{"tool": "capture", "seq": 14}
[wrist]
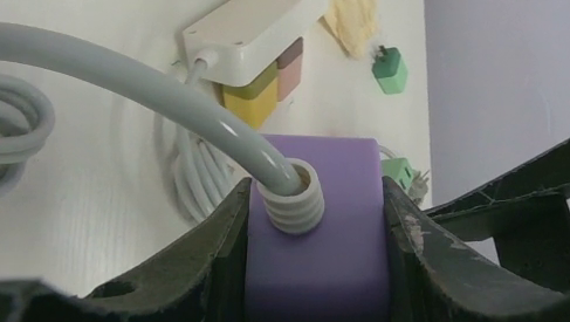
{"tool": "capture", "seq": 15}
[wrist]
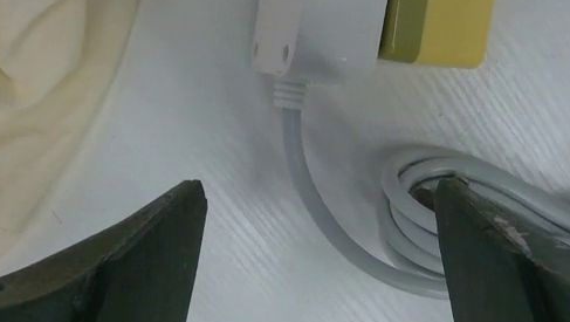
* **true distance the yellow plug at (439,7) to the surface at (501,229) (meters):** 0.098
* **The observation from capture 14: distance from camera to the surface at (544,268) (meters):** 0.224
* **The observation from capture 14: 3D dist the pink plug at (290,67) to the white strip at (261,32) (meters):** 0.066
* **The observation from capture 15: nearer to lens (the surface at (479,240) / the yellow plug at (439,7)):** surface at (479,240)
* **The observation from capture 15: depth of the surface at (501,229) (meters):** 0.099
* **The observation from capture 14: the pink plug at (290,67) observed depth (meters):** 0.403
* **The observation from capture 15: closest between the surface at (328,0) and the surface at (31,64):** surface at (328,0)
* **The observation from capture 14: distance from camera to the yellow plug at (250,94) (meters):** 0.358
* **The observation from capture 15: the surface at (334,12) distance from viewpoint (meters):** 0.158
